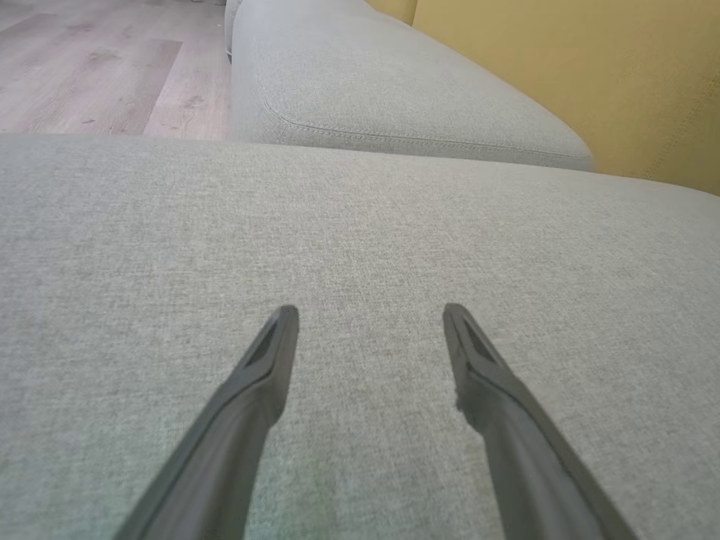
(1) Along the viewing direction, how far away is the back cushion near (639, 67), in centimeters?
Solution: 58.1 cm or so.
(2) What is the distance between the back cushion near (639, 67) and the wooden floor near (38, 67), measured point to point, in centimeters?
Solution: They're about 178.0 cm apart.
(3) How far is pixel (634, 175) located from pixel (630, 455), in centimeters?
Solution: Approximately 65.1 cm.
(4) If I'm looking through this camera, how far away is the wooden floor near (38, 67), in centimeters?
Solution: It's 128.7 cm away.
(5) Where along the depth axis is pixel (630, 455), counting from the camera, in centimeters?
Solution: Roughly 12.1 cm.
